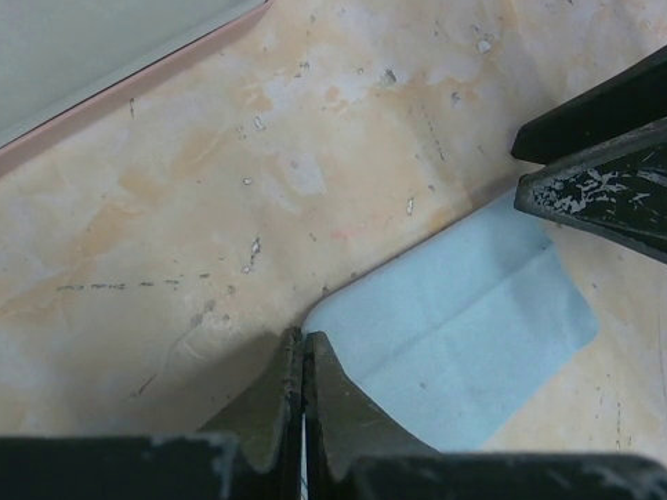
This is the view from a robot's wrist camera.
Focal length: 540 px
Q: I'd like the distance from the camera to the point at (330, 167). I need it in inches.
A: 6.8 in
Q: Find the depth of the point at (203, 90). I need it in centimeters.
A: 15.5 cm
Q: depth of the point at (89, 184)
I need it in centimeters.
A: 13.2 cm
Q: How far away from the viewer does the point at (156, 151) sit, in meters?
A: 0.144 m
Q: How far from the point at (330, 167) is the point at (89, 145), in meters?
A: 0.072 m
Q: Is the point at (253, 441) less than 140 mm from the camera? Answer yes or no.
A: Yes
